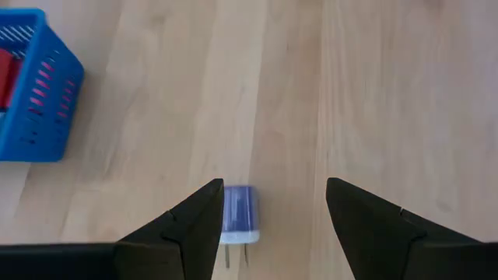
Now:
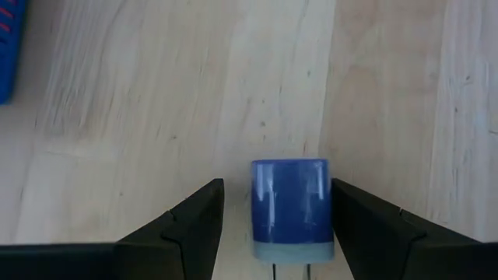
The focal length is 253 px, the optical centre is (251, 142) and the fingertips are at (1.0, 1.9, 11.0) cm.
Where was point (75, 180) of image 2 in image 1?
[100, 206]
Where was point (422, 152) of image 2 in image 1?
[308, 180]
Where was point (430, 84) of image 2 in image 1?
[312, 140]
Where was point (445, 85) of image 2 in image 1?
[321, 141]
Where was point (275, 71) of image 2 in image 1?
[223, 136]
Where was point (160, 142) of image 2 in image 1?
[154, 181]
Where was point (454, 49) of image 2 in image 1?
[324, 121]
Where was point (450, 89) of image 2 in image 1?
[324, 143]
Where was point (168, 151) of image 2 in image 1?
[159, 186]
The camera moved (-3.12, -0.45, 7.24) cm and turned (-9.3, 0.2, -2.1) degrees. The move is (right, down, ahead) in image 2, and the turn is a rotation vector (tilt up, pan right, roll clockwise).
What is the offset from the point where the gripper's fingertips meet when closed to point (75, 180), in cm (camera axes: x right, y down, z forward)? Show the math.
Match in image 1: (100, 206)
Lens distortion: small
Without the rotation = (100, 206) rotated by (9.3, -0.2, 2.1) degrees = (101, 158)
Disparity in x = 101 − 75 = 26 px
Pixels from centre = 101 − 251 = -150 px
Depth = (focal length × move right − pixels from centre × move ahead) ÷ disparity = (253 × (-3.12) − (-150) × 7.24) ÷ 26 = (-789.36 − (-1086)) ÷ 26 = 296.64 ÷ 26 = 11.4 cm
Right of the camera = (x − centre x) × depth ÷ focal length = (75 − 251) × 11.4 ÷ 253 = -7.9 cm
Down from the camera = (y − centre y) × depth ÷ focal length = (180 − 142) × 11.4 ÷ 253 = 1.7 cm
Offset = (right, down, depth) − fingertips = (-7.9, 1.7, 11.4) − (1.0, 1.9, 11.0) = (-8.9, -0.2, 0.4) cm
Would the fingertips close on that exact spot? no
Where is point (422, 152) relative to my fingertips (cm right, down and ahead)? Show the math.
Match in image 1: (308, 180)
Lens distortion: small
Without the rotation = (308, 180) rotated by (9.3, -0.2, 2.1) degrees = (306, 141)
Disparity in x = 306 − 422 = -116 px
Pixels from centre = 306 − 251 = 55 px
Depth = (focal length × move right − pixels from centre × move ahead) ÷ disparity = (253 × (-3.12) − 55 × 7.24) ÷ (-116) = (-789.36 − 398.2) ÷ (-116) = -1187.56 ÷ (-116) = 10.2 cm
Right of the camera = (x − centre x) × depth ÷ focal length = (422 − 251) × 10.2 ÷ 253 = 6.9 cm
Down from the camera = (y − centre y) × depth ÷ focal length = (152 − 142) × 10.2 ÷ 253 = 0.4 cm
Offset = (right, down, depth) − fingertips = (6.9, 0.4, 10.2) − (1.0, 1.9, 11.0) = (5.9, -1.5, -0.8) cm
Would the fingertips close on that exact spot? no
